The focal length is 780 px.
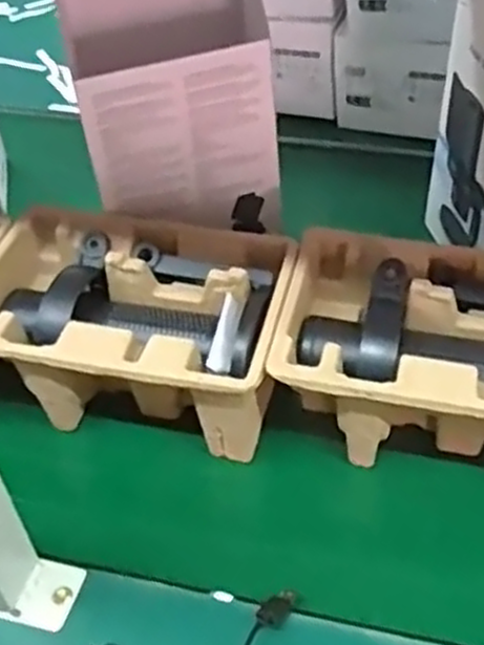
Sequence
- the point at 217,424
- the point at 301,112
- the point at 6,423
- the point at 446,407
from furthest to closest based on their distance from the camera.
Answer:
the point at 301,112, the point at 6,423, the point at 217,424, the point at 446,407

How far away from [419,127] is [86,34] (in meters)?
0.373

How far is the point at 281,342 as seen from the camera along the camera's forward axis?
523 mm

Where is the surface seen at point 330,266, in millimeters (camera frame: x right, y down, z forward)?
(68, -43, 597)

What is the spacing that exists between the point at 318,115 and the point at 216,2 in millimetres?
238

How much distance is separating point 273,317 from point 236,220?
157 millimetres

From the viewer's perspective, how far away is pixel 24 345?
21.17 inches

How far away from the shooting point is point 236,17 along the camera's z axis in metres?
0.636

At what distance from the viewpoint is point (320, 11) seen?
2.535 ft

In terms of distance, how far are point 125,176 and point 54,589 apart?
0.297m

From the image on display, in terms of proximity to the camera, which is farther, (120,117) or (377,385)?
(120,117)

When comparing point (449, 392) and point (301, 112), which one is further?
point (301, 112)

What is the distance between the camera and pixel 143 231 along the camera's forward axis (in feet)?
2.005

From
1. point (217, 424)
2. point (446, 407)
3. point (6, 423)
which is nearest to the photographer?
point (446, 407)

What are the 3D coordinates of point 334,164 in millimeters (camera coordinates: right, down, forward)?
(128, -220, 1058)

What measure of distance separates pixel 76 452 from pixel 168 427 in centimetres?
7.4

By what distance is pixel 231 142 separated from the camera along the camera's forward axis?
61.2 centimetres

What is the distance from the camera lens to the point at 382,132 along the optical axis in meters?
0.829

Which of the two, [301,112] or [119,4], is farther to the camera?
[301,112]

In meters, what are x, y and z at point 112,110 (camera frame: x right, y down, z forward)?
(-0.094, -0.154, 0.558)

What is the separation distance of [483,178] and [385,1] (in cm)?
23.5

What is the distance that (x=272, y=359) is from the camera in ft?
1.677

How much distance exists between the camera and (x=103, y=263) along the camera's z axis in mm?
592
